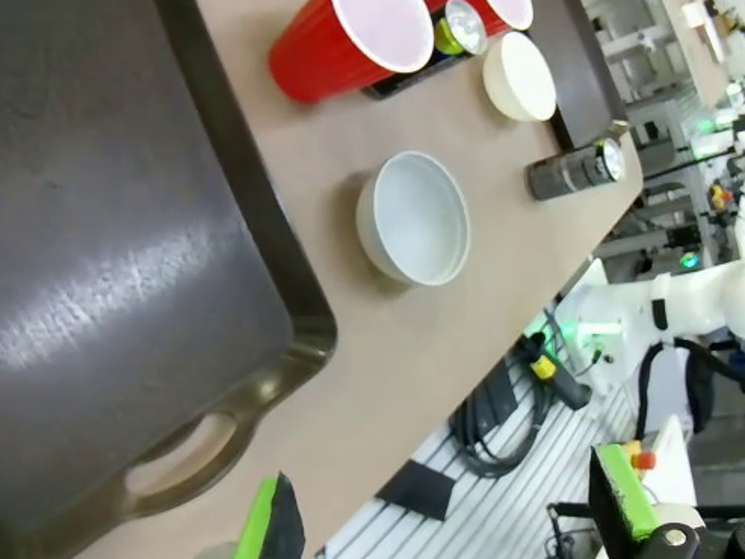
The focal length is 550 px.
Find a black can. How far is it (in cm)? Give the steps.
Pixel: (564, 172)
Opposite edges: (570, 153), (582, 189)
Span in the image = sqrt((582 - 570)^2 + (189 - 153)^2) = 38 px
Real span: about 4.4 cm
Depth = focal length * real span / span in the image = 550 * 4.4 / 38 = 63.7 cm
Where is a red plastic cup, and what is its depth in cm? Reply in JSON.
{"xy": [352, 50], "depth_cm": 34.8}
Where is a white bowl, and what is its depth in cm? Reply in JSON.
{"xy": [410, 216], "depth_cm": 48.6}
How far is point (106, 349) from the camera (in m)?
0.299
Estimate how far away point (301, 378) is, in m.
0.376
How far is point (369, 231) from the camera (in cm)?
43.3
